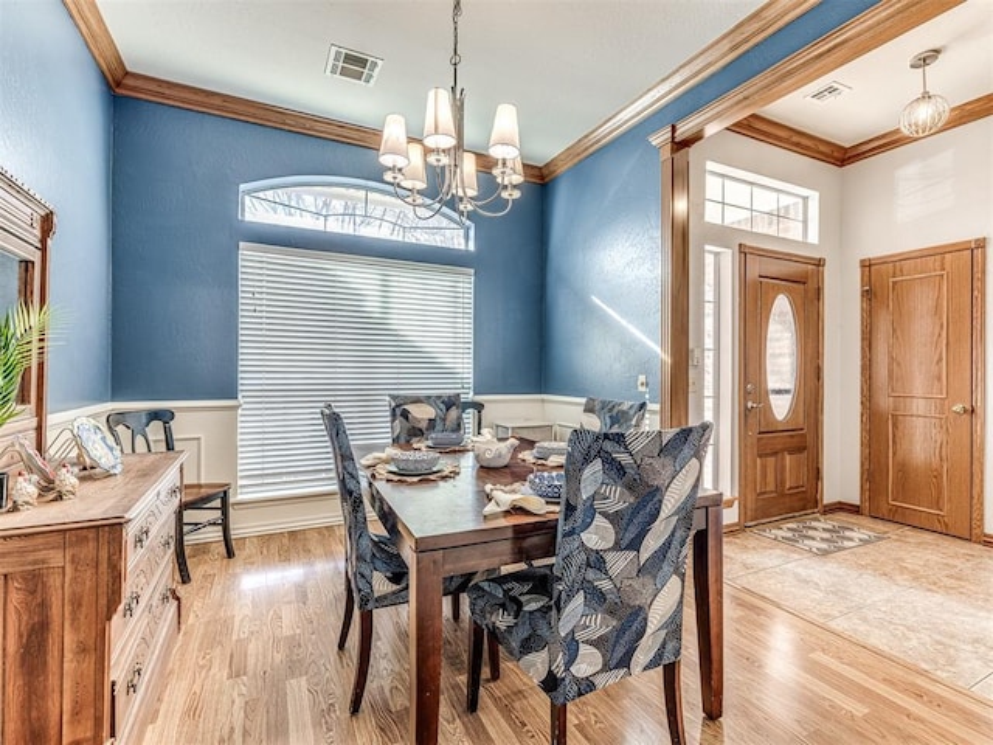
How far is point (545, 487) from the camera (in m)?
1.745
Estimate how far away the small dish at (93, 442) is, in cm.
181.7
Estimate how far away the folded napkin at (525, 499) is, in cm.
152.2
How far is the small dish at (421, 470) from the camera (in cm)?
200.0
